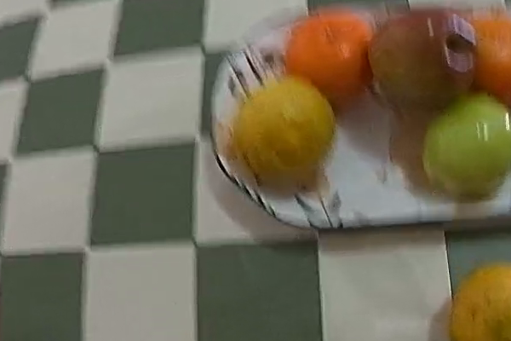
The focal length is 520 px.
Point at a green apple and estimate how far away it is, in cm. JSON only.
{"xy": [473, 146], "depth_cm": 28.3}
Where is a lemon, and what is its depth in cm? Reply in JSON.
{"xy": [497, 322], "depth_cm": 25.8}
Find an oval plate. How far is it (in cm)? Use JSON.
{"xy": [370, 184], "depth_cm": 32.7}
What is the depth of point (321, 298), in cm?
31.6
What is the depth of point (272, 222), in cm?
33.1
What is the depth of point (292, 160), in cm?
28.6
